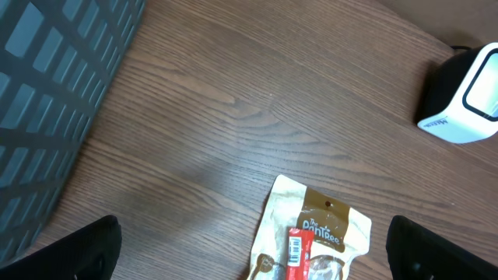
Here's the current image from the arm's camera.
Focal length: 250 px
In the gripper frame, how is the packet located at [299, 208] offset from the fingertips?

Go 64 mm right, 149 mm down and 182 mm forward.

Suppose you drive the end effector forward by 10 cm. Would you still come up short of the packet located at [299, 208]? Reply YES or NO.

YES

